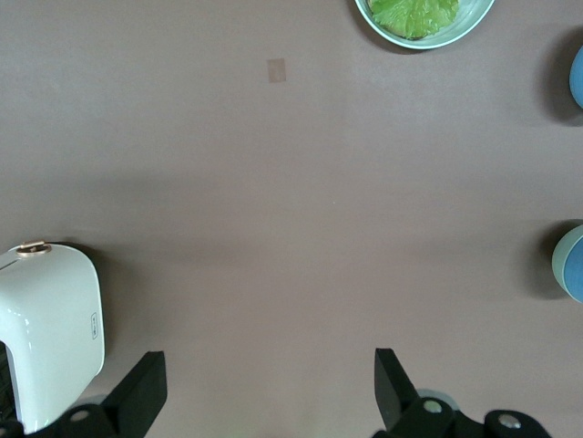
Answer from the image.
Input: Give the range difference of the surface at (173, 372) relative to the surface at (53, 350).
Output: Approximately 169mm.
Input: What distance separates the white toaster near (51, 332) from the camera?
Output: Approximately 423mm.
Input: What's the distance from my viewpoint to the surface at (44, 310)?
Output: Approximately 414mm.
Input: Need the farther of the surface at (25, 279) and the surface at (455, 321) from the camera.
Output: The surface at (455, 321).
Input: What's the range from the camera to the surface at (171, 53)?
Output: Approximately 465mm.
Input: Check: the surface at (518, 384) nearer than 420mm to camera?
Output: No.
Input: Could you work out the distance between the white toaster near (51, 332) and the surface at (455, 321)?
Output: Approximately 590mm.
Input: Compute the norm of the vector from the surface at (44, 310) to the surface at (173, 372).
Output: Approximately 253mm.
